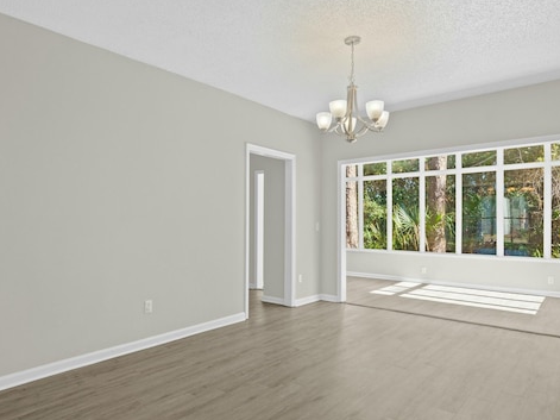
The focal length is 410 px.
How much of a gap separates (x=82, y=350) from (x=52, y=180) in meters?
1.45

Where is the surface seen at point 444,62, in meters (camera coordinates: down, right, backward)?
(-1.43, 1.59, -4.08)

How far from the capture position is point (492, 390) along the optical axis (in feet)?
9.93

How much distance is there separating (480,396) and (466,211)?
5.86 meters

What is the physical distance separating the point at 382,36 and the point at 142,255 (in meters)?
2.90

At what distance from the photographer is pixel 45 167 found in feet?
10.4

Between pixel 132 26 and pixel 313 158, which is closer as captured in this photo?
pixel 132 26

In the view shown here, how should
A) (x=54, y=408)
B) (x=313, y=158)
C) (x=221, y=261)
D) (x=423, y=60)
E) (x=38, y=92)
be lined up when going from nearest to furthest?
(x=54, y=408) < (x=38, y=92) < (x=423, y=60) < (x=221, y=261) < (x=313, y=158)

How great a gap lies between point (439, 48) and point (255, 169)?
14.1 ft

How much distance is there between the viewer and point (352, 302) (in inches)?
246

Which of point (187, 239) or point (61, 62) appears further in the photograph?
point (187, 239)

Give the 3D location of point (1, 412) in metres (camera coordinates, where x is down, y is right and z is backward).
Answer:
(1.31, -1.80, -2.52)

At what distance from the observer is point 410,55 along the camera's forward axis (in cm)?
389

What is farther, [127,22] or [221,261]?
[221,261]

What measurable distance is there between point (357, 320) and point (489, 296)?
301 cm

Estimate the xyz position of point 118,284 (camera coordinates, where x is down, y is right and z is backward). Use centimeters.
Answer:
(69, -149, -365)

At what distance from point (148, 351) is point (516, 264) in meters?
6.57

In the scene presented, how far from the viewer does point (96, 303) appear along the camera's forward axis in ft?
11.4

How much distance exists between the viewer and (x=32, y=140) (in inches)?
122

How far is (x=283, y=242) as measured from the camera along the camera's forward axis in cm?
604

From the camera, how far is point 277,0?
2895mm

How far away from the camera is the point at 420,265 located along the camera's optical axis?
8.48 meters

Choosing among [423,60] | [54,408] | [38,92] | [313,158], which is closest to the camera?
[54,408]
